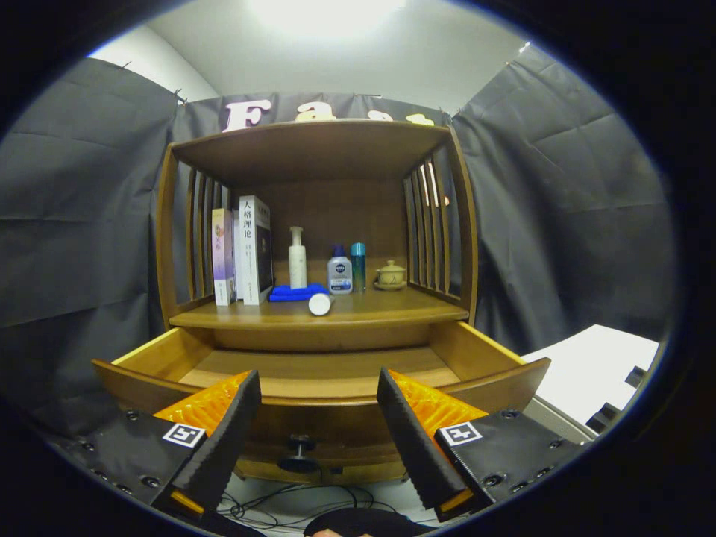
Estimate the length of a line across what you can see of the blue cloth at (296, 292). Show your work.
Physical span ≈ 13.0 cm
Edges: (270, 294), (328, 290)
Span in the image = √((328 - 270)² + (294 - 290)²) = 58 px
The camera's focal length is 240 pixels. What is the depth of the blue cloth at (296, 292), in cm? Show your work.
Depth = focal length × physical span / span in the image = 240 × 13.0 / 58 = 53.8 cm
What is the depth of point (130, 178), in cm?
72.7
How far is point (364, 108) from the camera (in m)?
1.17
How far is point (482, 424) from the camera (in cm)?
6.2
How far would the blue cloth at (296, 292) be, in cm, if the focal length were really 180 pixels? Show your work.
Depth = focal length × physical span / span in the image = 180 × 13.0 / 58 = 40.3 cm
